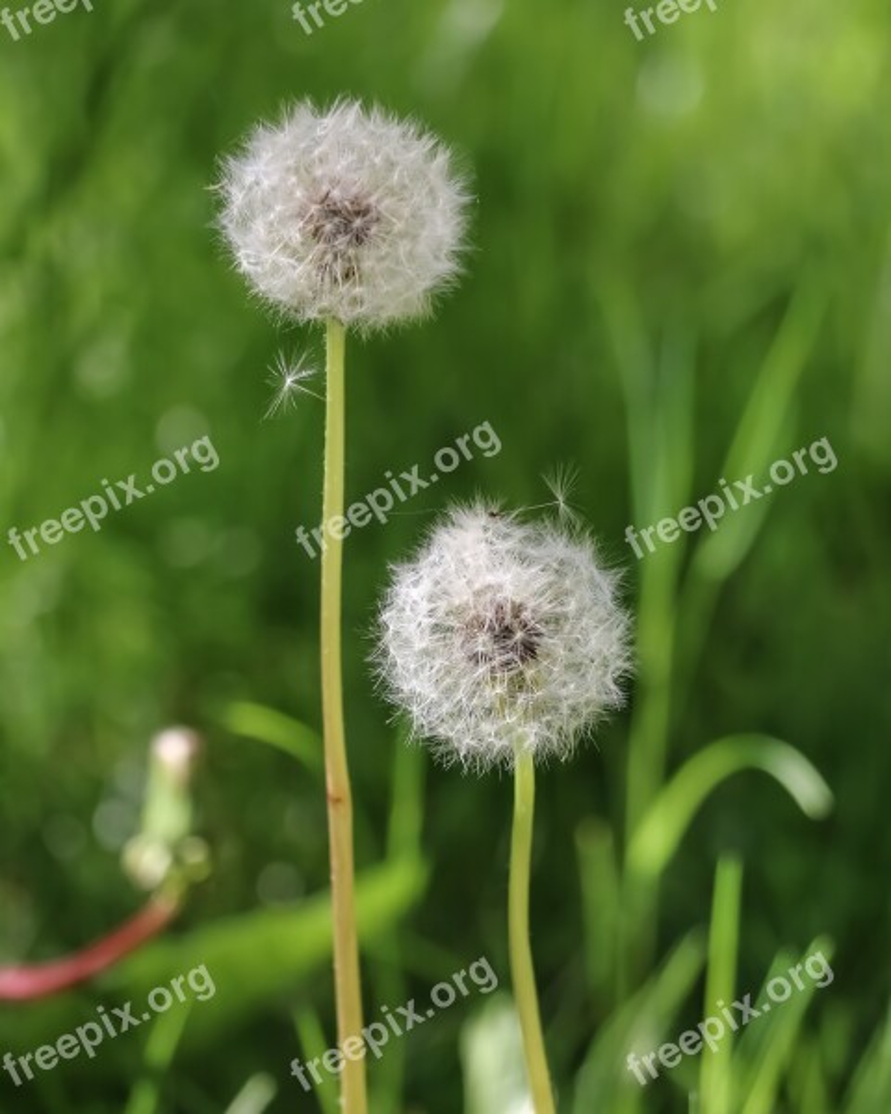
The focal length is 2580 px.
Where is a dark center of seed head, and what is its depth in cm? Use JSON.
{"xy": [503, 637], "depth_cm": 40.7}
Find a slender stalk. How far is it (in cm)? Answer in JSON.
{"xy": [338, 734], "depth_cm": 41.5}
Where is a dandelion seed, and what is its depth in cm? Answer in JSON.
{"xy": [503, 639], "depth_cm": 40.7}
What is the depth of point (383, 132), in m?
0.44
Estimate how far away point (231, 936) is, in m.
0.61
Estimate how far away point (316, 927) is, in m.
0.62
